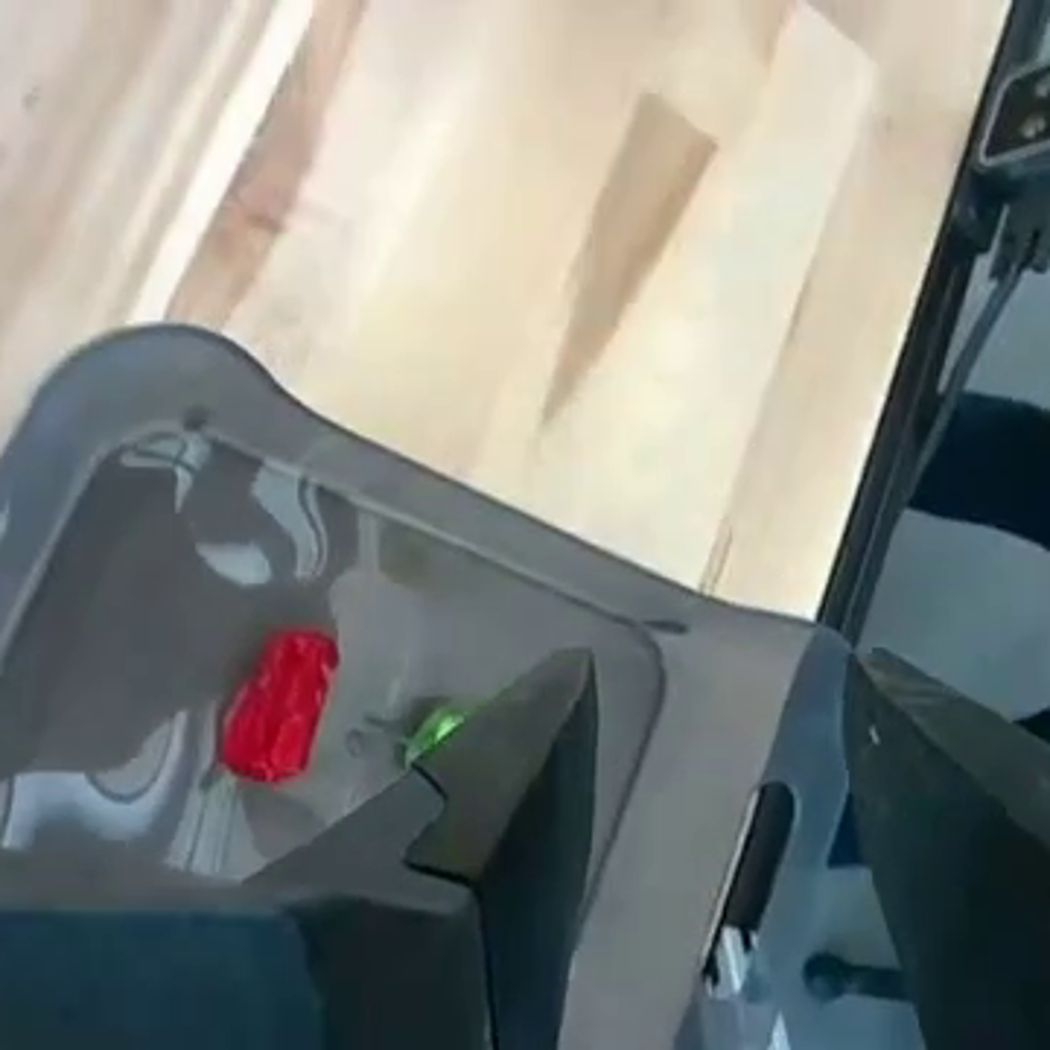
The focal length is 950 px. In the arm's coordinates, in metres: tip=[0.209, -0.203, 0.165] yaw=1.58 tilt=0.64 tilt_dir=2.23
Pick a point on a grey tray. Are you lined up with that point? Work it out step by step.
Grey tray: at (53, 555)
Where the gripper would land if it went straight down: (358, 616)
Gap right in the image: about -0.073 m
Gap up in the image: about 0.018 m
Image right, in the arm's axes = (cos(yaw), sin(yaw)) = (cos(1.58), sin(1.58)) = (-0.009, 1.000)
Image up, in the arm's axes = (-sin(yaw), cos(yaw)) = (-1.000, -0.009)
Move = gap right * image right + gap up * image up = -0.073 * (-0.009, 1.000) + 0.018 * (-1.000, -0.009) = (-0.017, -0.073) m
New position = tip + move = (0.209, -0.203) + (-0.017, -0.073) = (0.192, -0.276) m
Length of the move = sqrt((-0.017)^2 + (-0.073)^2) = 0.075 m
Lined up (within 0.02 m)? 0.075 >= 0.02, so no
